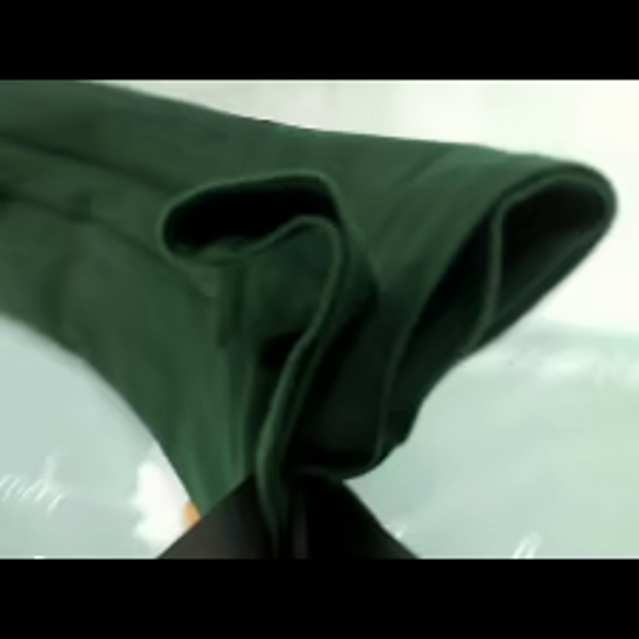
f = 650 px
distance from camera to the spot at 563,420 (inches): 12
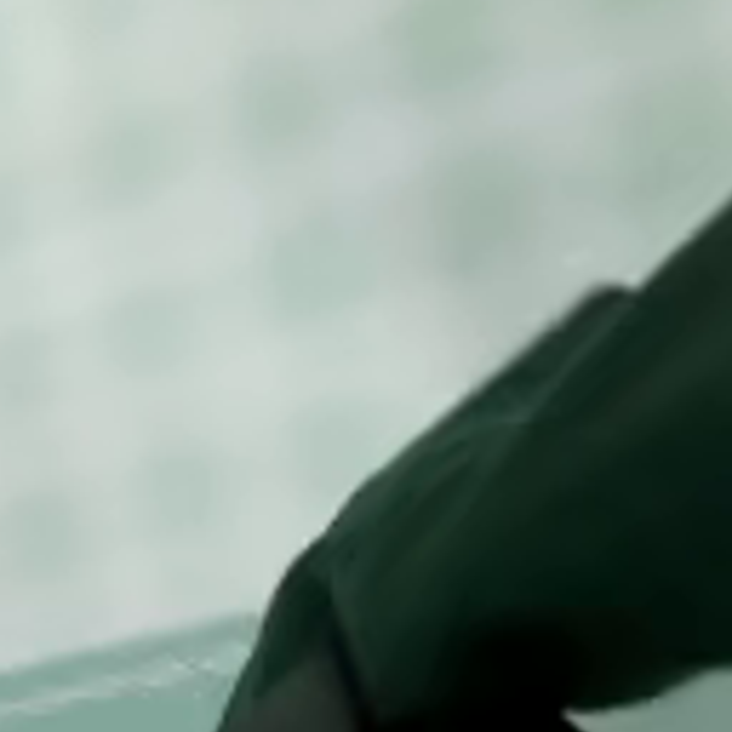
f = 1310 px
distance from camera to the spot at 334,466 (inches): 22
